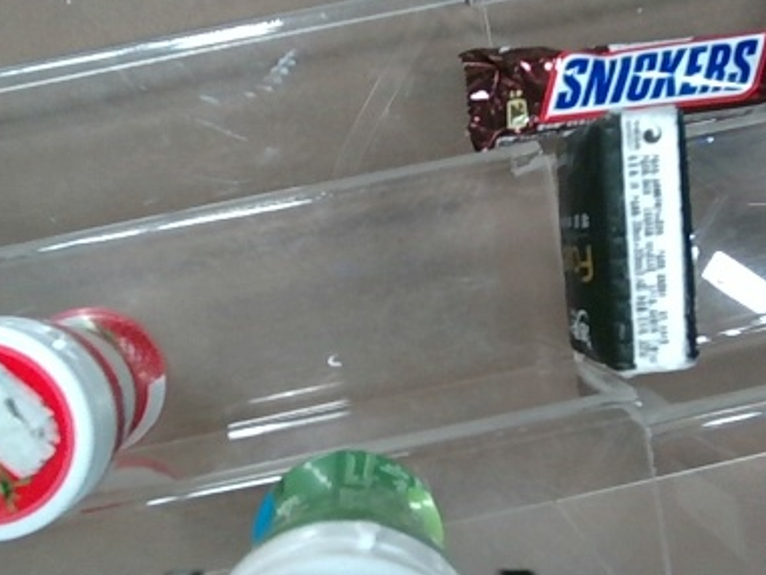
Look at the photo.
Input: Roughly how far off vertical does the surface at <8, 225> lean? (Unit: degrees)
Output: ~90°.
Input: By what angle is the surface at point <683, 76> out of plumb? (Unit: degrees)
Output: ~83°.
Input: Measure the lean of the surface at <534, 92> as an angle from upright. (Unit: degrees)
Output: ~69°.
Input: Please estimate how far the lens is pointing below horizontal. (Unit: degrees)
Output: ~88°.
